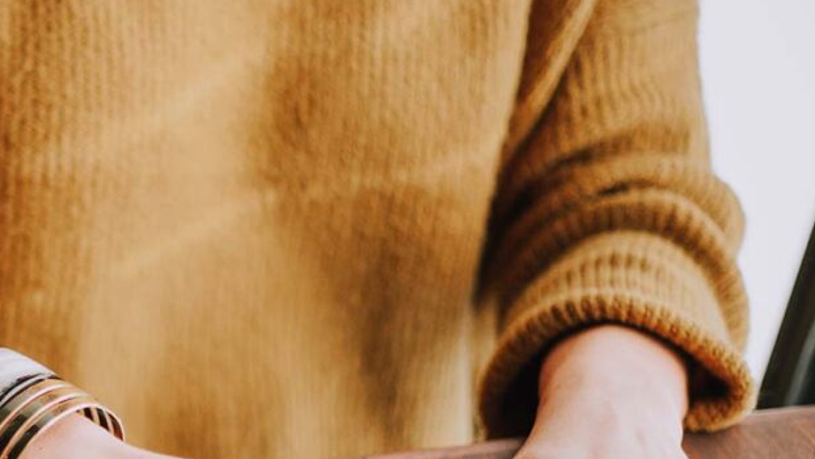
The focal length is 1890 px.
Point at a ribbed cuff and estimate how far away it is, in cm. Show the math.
Position in the image: (624, 300)
Edge pixels: (498, 341), (744, 319)
Span in pixels = sqrt((744 - 498)**2 + (341 - 319)**2) = 247 px
Physical span ~ 10.7 cm
Distance from the camera = focal length * physical span / span in pixels = 1890 * 10.7 / 247 = 81.9 cm
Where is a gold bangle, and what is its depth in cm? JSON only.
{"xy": [15, 441], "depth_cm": 66.5}
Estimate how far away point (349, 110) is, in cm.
91.4
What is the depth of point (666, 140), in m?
0.90
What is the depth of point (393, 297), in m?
0.97
